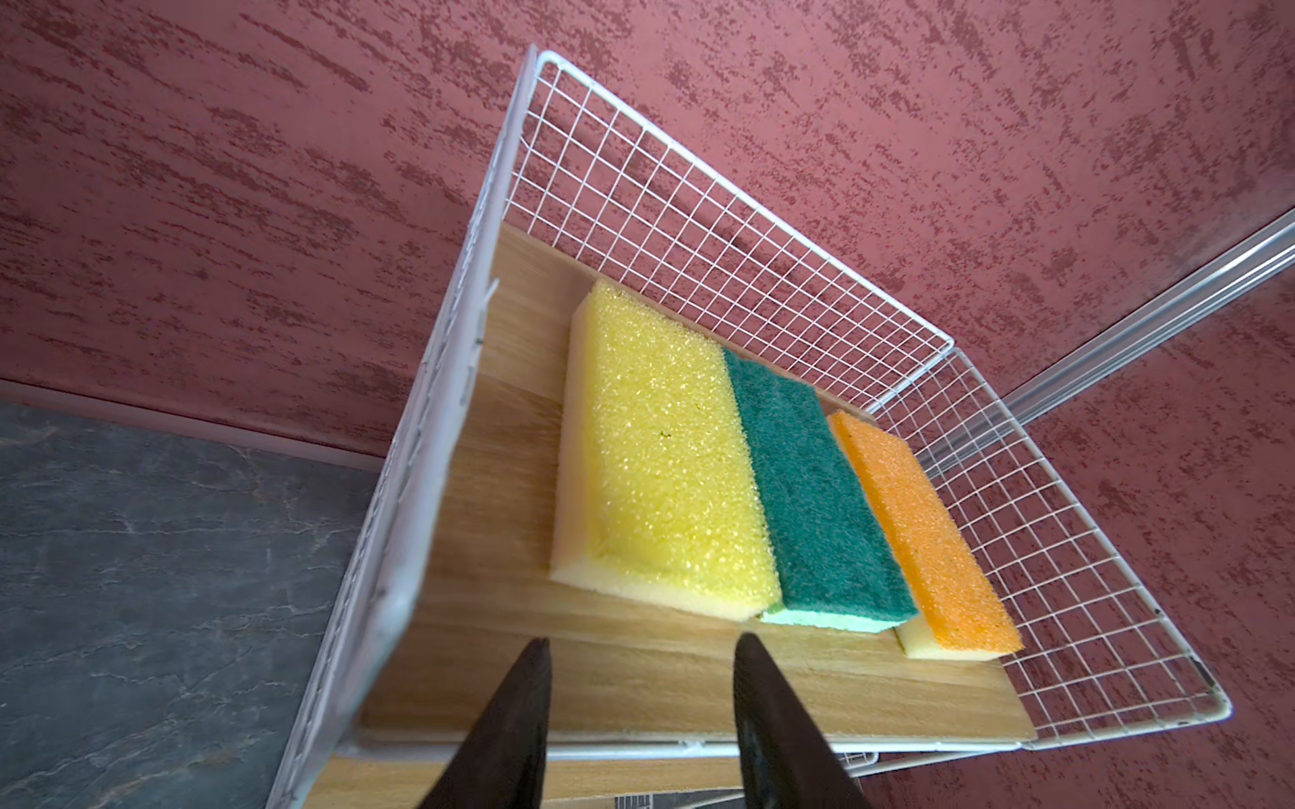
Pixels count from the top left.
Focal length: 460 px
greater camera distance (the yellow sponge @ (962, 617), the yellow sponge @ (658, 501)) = The yellow sponge @ (962, 617)
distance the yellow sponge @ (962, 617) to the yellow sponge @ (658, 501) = 16 centimeters
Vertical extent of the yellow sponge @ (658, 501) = 2 centimeters
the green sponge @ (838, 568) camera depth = 17 centimeters
